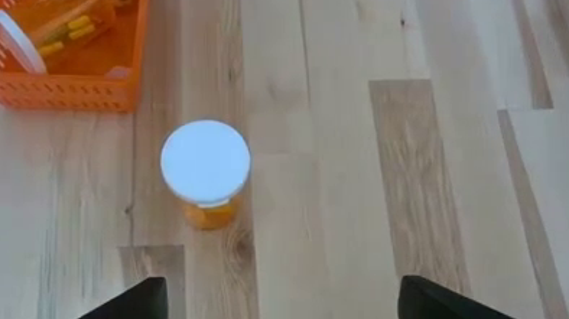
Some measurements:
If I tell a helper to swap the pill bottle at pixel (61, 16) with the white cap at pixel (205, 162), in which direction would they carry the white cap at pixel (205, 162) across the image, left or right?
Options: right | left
left
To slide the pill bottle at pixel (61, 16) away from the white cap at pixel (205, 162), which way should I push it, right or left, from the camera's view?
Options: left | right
left
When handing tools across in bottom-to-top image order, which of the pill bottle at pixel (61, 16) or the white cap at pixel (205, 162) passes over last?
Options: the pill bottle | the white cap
the pill bottle
